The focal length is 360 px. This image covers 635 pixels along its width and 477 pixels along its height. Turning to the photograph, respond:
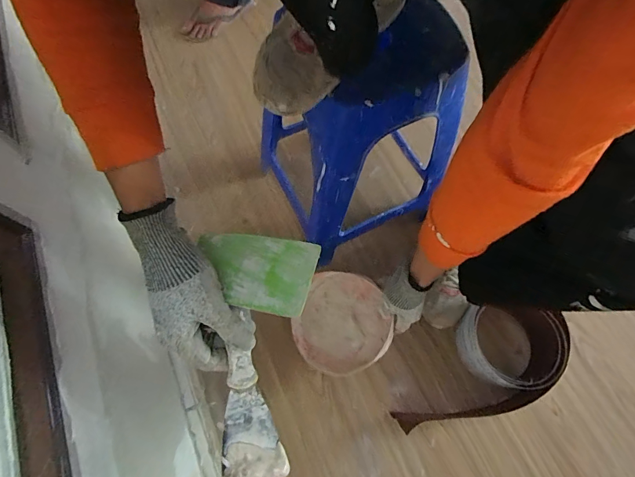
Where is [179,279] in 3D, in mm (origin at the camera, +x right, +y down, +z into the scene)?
(-131, 39, 335)

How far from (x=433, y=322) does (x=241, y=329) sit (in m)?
0.598

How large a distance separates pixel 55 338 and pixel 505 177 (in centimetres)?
51.0

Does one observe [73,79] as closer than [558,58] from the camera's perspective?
No

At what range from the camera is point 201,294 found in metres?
0.340

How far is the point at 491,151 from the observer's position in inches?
12.01

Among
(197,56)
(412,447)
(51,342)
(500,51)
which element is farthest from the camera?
(197,56)

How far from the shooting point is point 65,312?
45.9 centimetres

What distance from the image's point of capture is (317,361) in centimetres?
76.5

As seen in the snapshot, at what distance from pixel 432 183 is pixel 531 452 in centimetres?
59.7

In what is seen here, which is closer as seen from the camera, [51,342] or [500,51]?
[51,342]

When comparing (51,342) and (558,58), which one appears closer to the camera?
(558,58)

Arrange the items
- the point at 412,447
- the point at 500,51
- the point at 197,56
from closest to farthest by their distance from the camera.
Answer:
the point at 500,51 < the point at 412,447 < the point at 197,56

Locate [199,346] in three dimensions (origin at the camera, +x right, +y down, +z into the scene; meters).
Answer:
(-0.121, 0.109, 0.358)

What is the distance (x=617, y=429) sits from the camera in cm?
80.4

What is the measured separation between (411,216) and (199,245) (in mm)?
643

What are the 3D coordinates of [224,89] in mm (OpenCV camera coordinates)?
(-298, -474, 1130)

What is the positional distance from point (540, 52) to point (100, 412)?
23.23 inches

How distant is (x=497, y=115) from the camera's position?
295mm

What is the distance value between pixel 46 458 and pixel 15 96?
54.2cm

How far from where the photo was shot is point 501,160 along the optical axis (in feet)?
0.978

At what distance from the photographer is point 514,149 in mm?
284

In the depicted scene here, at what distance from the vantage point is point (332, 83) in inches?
18.55
